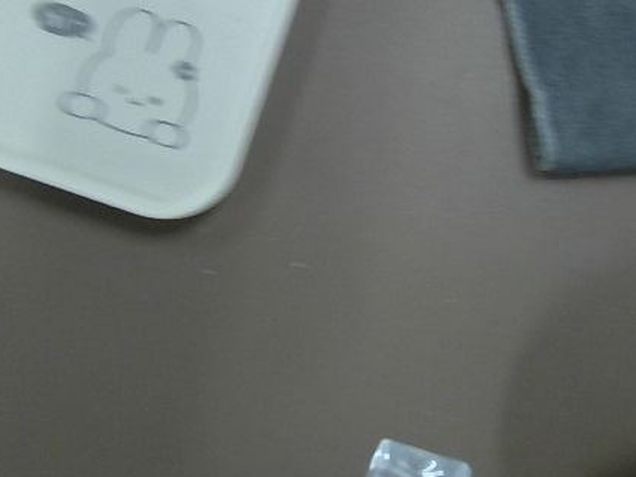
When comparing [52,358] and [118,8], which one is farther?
[118,8]

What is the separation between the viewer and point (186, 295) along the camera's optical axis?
0.327m

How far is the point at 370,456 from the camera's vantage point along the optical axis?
0.322 m

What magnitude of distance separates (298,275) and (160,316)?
0.214 ft

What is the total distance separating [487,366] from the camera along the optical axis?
33.2cm

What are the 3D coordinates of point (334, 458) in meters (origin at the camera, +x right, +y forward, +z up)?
(0.008, 0.322, -0.099)

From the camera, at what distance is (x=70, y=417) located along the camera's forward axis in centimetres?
31.6

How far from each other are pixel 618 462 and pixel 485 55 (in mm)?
208

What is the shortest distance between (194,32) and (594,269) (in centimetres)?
23.0

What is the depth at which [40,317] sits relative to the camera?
32.1cm

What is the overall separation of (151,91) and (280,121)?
0.208 feet

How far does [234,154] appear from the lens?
33.1cm

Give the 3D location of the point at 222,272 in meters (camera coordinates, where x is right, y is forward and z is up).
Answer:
(-0.044, 0.329, -0.016)

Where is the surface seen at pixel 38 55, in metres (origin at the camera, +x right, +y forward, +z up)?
(-0.134, 0.336, 0.088)

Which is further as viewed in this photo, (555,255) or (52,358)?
(555,255)

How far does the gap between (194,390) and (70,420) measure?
54mm

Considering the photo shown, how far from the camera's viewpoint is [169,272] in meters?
0.328

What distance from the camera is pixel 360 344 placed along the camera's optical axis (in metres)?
0.329

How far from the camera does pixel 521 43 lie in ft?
1.144

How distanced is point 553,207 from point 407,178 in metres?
0.075

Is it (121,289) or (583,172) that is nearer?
(121,289)
